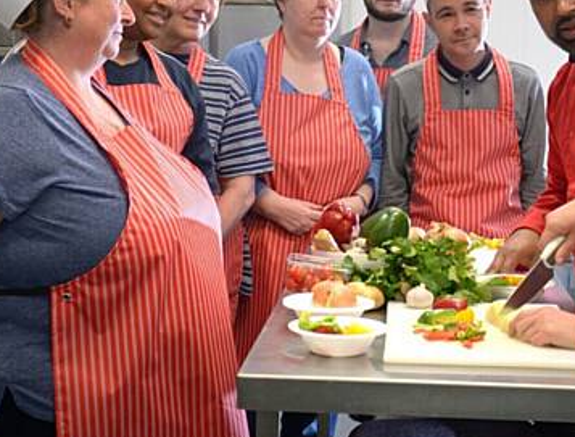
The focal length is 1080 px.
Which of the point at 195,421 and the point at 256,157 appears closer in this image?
the point at 195,421

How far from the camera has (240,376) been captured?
1.50m

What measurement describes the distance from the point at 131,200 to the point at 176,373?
0.31m

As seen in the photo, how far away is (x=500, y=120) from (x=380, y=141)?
1.11 feet

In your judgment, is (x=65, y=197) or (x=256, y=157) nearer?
(x=65, y=197)

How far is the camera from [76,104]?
1.78 metres

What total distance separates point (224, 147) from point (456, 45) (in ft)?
2.36

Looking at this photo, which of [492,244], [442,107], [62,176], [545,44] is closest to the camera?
[62,176]

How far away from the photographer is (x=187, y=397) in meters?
1.87

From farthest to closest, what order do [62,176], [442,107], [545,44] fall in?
[545,44] > [442,107] > [62,176]

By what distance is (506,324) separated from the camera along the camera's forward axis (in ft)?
5.53

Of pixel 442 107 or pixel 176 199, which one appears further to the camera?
pixel 442 107

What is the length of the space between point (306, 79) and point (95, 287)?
1.30 metres

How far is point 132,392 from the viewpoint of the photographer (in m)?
1.81

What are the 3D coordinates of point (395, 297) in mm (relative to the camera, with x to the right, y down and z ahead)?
(192, 140, 1929)

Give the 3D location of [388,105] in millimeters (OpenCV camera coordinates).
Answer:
(279, -310, 2954)

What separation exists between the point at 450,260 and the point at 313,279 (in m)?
0.26

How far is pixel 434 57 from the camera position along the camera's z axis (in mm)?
2944

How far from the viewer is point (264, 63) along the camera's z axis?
2920 millimetres

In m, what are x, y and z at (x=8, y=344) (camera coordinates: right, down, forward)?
(-0.44, 0.20, 1.75)

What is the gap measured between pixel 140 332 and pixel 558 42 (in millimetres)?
965

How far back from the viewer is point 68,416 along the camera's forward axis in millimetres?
1771

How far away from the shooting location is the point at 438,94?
2901 mm
